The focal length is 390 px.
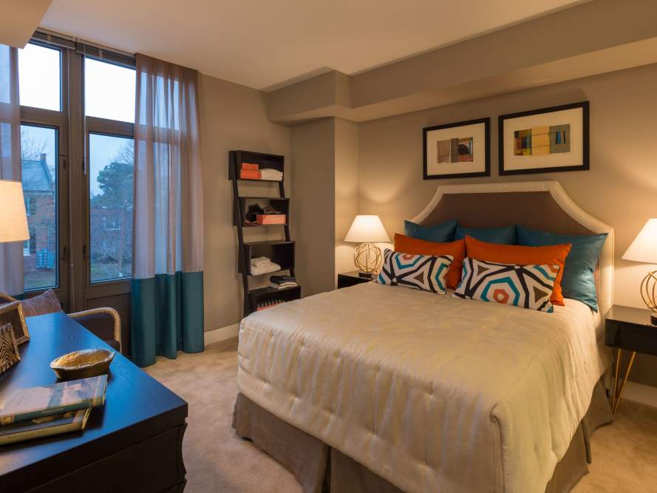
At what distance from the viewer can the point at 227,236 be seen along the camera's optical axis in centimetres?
400

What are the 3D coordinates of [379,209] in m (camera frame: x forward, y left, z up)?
(4.18, -0.54, 0.39)

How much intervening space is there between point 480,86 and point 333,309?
2.14m

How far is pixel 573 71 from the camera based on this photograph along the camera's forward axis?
276cm

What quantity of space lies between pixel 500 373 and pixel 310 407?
0.86m

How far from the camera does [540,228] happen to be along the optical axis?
303cm

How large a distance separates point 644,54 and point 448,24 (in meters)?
1.22

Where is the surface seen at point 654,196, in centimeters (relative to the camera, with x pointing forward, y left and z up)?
(265, -217, 33)

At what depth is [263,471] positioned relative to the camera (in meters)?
2.01

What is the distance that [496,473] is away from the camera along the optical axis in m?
1.28

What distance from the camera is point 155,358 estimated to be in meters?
3.41

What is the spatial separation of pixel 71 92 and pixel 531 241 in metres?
3.65

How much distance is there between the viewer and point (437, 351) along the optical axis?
1668mm

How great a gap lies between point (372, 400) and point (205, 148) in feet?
9.86

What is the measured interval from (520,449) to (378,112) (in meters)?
3.25

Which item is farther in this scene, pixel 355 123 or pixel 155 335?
pixel 355 123

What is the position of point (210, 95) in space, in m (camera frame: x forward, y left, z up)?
(3.77, 1.14, 1.46)

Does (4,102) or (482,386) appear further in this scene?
(4,102)

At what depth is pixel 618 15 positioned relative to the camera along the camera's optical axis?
7.71 feet

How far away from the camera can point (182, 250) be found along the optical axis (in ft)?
11.7

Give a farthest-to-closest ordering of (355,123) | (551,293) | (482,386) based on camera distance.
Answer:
(355,123) → (551,293) → (482,386)

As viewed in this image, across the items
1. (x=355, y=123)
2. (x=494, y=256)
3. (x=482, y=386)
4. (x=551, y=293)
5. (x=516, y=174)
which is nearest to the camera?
(x=482, y=386)

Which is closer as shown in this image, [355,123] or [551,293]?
[551,293]
